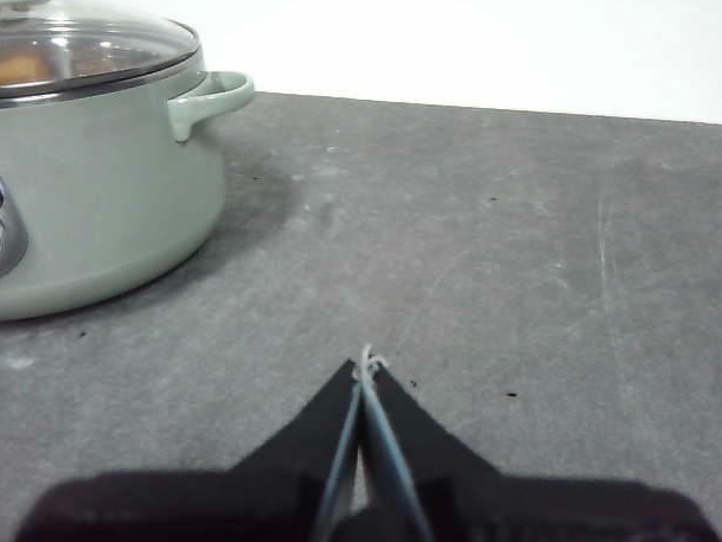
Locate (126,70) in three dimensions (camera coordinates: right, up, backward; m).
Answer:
(-0.122, 0.105, -0.281)

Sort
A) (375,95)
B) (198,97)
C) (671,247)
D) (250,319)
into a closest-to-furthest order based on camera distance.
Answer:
(198,97) → (250,319) → (671,247) → (375,95)

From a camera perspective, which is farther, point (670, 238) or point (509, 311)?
point (670, 238)

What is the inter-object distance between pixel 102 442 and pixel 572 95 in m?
0.652

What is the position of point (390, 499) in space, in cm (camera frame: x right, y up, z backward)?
(0.5, -4.0, -9.4)

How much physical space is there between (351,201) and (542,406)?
0.843 feet

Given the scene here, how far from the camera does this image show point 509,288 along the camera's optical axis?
36.6 centimetres

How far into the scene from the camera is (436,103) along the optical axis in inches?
28.20

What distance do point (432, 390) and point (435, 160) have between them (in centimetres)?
32.7

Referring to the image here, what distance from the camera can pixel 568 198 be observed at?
484mm

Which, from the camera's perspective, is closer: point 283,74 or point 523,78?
point 523,78

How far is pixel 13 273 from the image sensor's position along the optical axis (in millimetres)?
282

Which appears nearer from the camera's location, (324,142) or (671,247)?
(671,247)

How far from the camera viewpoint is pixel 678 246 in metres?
0.417

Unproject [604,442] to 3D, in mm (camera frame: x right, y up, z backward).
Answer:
(118, -84, -260)

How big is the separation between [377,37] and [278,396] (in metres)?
0.547

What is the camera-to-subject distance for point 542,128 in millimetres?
647

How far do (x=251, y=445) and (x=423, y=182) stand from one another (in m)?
0.327

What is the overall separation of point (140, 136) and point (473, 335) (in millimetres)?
222

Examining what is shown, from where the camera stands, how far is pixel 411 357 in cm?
30.7

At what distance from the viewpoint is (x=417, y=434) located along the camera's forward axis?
92mm

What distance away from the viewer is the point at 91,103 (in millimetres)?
269

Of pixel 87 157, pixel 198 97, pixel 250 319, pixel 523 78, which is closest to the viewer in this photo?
pixel 87 157
